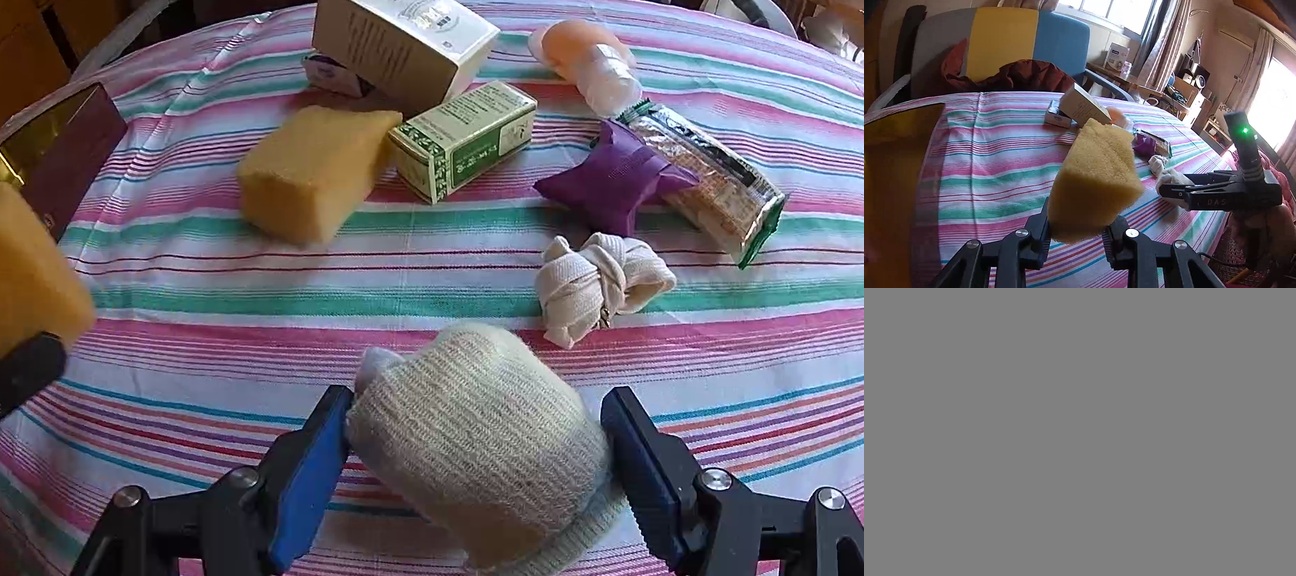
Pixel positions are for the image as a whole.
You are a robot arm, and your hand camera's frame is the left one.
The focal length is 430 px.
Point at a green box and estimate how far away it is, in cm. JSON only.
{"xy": [465, 139], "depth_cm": 18.7}
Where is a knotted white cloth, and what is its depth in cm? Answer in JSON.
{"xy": [598, 285], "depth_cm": 15.2}
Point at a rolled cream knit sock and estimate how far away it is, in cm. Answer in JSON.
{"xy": [481, 447], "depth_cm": 9.5}
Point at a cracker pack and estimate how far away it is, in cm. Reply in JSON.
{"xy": [719, 187], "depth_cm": 18.2}
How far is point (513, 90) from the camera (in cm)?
20.9
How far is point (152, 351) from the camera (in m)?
0.156
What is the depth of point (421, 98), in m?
0.226
